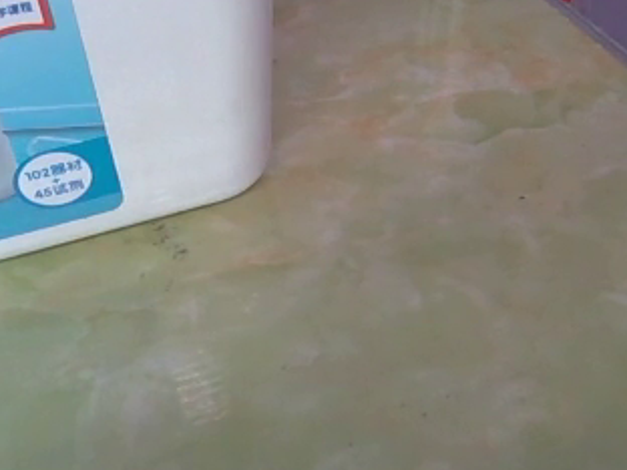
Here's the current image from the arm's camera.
Work out whether pixel <623, 274> or pixel <354, 13> is the more distant one.
=> pixel <354, 13>
Depth estimate for pixel <189, 286>, please. (Unit: millimeters) Number only.
=> 222
How far does the camera sit from pixel <89, 322> in millimeters? Number only.
=> 215
Depth of pixel <256, 45> from the viewer in millimeters? Number only.
=> 208
Determine whether pixel <328, 444> is positioned at a distance of less than 77 mm from the camera.
=> No.
How far would I have to move to get from pixel <189, 286> to pixel <89, 322> in a straight line in millimeters? Number only.
=> 29
Check whether the distance from the camera to pixel <121, 270> is below 90 mm.
=> No.
distance pixel <328, 444> and pixel <354, 13>
(Unit: millimeters) Number only.
=> 202
